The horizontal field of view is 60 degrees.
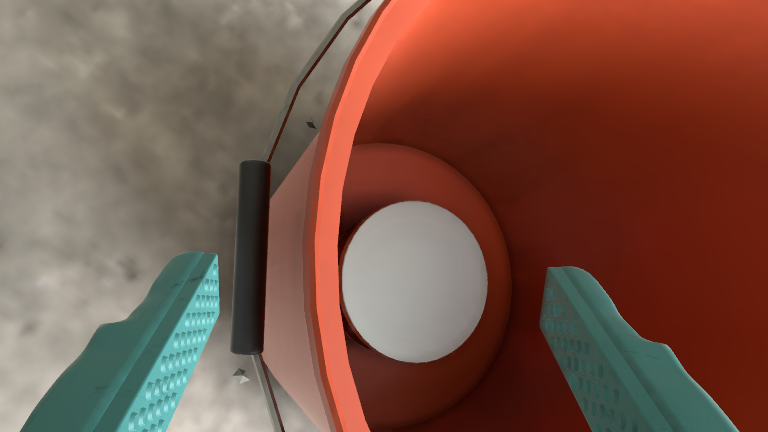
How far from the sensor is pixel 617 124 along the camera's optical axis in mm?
384

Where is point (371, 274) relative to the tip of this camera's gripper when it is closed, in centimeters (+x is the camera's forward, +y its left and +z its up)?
(25.9, 0.8, -1.9)

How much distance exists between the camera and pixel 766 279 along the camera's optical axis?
0.342 meters

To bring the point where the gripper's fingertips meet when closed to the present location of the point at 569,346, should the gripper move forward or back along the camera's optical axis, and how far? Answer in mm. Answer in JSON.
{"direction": "back", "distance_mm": 23}

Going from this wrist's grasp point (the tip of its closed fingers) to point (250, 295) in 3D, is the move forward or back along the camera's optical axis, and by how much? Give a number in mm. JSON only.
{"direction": "forward", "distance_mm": 68}

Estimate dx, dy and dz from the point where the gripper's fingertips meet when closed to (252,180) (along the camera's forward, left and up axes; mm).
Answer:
(73, 47, 31)

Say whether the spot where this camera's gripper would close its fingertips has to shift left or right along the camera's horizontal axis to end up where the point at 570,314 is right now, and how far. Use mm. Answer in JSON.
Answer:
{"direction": "right", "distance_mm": 41}

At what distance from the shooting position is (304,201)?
0.244 metres

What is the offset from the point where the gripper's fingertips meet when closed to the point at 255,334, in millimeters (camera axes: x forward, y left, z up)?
(67, 45, -23)

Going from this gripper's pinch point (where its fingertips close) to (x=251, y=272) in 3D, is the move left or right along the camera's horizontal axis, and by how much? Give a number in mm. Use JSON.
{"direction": "left", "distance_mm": 47}

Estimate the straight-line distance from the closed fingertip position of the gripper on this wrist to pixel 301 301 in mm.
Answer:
73

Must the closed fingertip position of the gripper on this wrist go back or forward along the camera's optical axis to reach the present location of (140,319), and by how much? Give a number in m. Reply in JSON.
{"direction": "back", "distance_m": 0.040}

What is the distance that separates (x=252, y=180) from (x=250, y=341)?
2.26 inches

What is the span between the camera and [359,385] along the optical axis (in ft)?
1.511

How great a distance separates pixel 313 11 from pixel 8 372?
0.307 metres

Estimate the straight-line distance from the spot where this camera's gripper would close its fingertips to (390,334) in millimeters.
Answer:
265

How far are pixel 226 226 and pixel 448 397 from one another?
0.202m

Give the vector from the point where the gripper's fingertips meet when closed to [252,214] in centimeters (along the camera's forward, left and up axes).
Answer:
(7.2, 4.7, 1.9)

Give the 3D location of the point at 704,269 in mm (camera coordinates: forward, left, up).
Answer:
(373, -179, -30)

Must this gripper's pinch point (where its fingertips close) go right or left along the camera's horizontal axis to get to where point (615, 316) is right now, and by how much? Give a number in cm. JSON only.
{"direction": "right", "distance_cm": 5.0}
